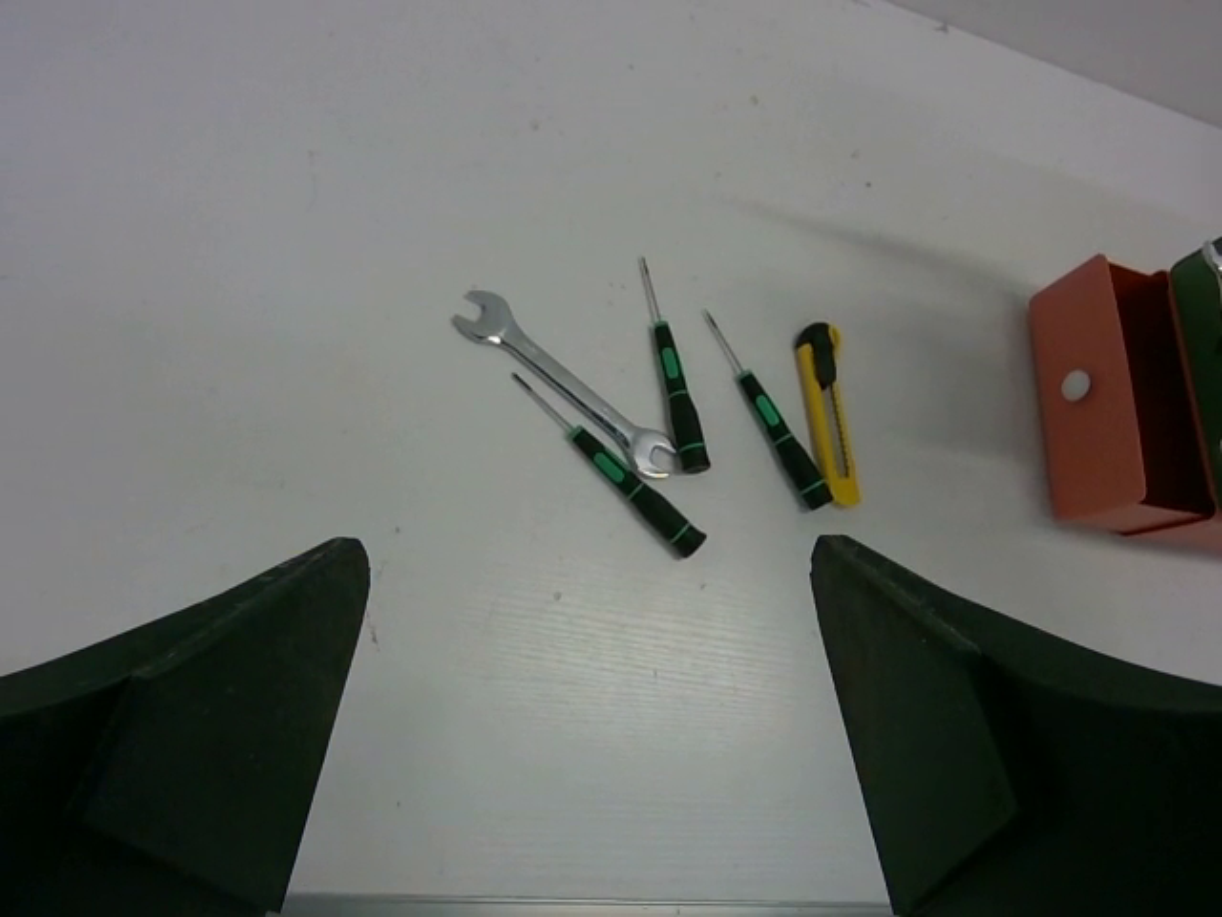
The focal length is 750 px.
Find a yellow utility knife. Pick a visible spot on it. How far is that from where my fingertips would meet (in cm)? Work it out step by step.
Where the fingertips would meet: at (586, 551), depth ≈ 14.9 cm
Yellow utility knife: at (816, 344), depth ≈ 48.7 cm
Ahead = object depth − fingertip depth = 48.7 − 14.9 = 33.8 cm
Right of the fingertips ≈ 13.7 cm
Down from the fingertips ≈ -9.8 cm
Distance = √(ahead² + right² + down²) = √(33.8² + 13.7² + (-9.8)²) = 37.8 cm
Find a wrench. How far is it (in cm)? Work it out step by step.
Location: (493, 325)
Edges: (482, 315), (655, 450)
Size in the image = √((655 − 482)² + (450 − 315)²) = 219 px
Real size ≈ 12.8 cm
Depth = focal length × real size ÷ size in the image = 750 × 12.8 ÷ 219 = 43.8 cm
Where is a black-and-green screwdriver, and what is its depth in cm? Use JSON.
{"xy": [673, 526], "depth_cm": 41.9}
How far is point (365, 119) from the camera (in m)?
0.447
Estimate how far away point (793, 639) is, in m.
0.436
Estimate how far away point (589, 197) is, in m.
0.479
